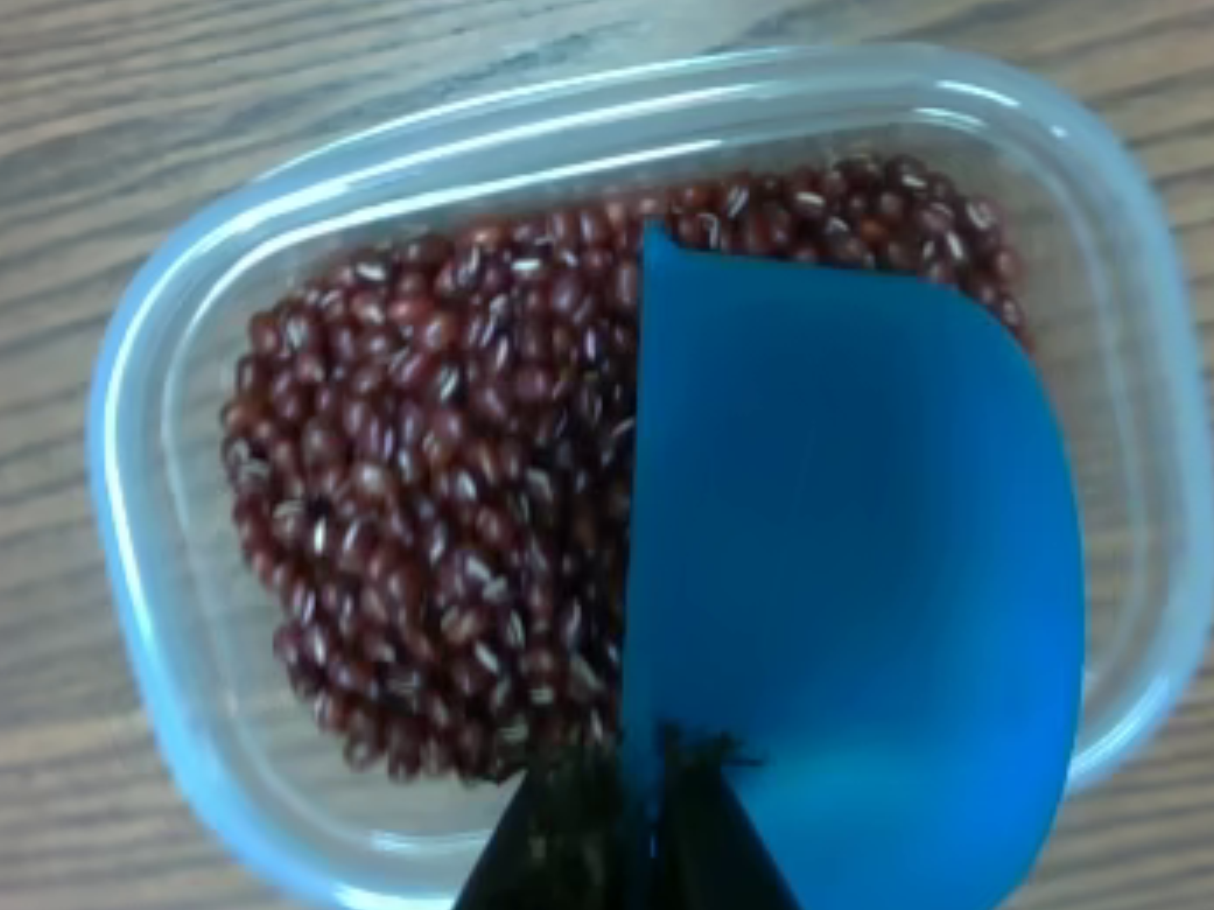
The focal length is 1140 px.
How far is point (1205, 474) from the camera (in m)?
0.163
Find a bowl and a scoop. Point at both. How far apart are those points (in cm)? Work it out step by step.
Bowl: at (365, 845), depth ≈ 17.1 cm
Scoop: at (855, 582), depth ≈ 10.4 cm
Offset across the image ≈ 8.1 cm
Depth offset = 17.1 - 10.4 = 6.7 cm
Straight-line distance = √(offset across the image² + depth offset²) = √(8.1² + 6.7²) = 10.5 cm
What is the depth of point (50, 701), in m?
0.239
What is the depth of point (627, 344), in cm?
18.5
